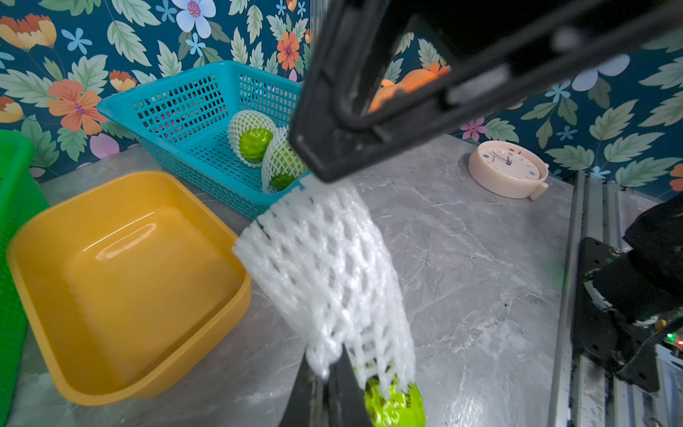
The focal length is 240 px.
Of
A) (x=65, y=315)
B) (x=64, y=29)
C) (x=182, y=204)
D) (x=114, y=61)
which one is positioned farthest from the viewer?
(x=114, y=61)

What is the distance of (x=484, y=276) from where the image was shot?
33.7cm

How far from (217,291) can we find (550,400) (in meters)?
0.379

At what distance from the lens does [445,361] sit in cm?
26.1

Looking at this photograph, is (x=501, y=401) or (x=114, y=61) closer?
(x=501, y=401)

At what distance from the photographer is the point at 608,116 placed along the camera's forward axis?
469 millimetres

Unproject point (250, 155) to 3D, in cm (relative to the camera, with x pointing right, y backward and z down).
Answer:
(-13.5, -40.2, -9.4)

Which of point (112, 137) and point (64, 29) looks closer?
point (64, 29)

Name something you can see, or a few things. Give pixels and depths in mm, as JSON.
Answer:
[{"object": "basket", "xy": [177, 110], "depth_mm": 439}]

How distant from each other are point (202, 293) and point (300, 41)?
2.246ft

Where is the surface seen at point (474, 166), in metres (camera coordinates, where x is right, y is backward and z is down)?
(0.293, -0.483, -0.093)

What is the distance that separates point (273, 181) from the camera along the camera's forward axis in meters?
0.354

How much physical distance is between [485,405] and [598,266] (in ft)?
0.927

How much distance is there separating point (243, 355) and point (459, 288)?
278 millimetres

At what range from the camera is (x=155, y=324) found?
26.0 cm

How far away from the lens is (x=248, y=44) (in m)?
0.574

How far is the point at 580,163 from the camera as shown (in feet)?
1.738

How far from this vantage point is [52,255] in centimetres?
27.1
